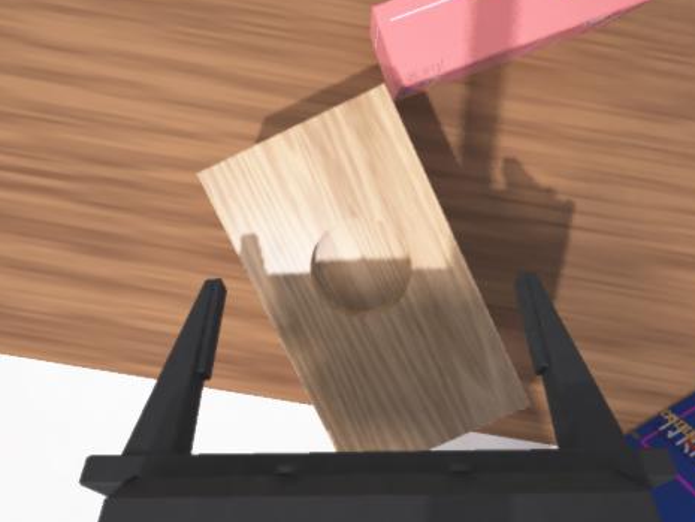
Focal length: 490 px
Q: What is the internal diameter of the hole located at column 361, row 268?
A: ~0.035 m
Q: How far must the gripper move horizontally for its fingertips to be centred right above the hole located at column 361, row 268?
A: ~0.003 m
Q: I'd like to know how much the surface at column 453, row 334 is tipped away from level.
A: ~0°
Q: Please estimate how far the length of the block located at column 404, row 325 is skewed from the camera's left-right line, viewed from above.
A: ~65°
